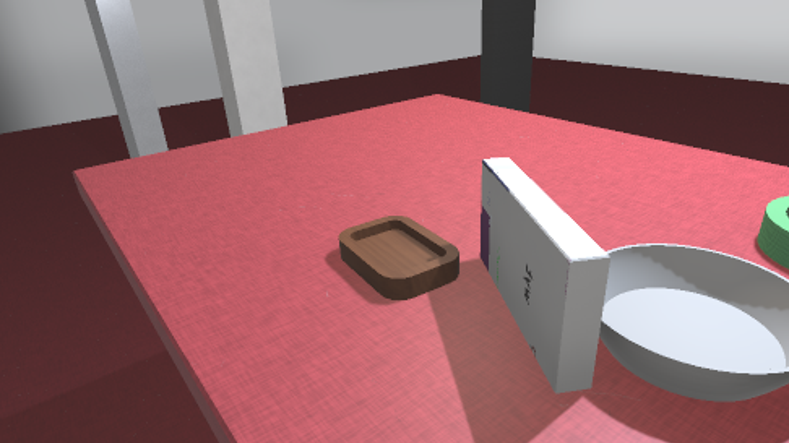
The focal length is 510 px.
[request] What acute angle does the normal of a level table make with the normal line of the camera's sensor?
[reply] 64 deg
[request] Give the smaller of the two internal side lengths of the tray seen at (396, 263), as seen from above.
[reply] 43mm
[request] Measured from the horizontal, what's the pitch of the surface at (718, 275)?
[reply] 66 deg
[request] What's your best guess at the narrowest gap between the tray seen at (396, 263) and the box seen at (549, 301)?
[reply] 19mm
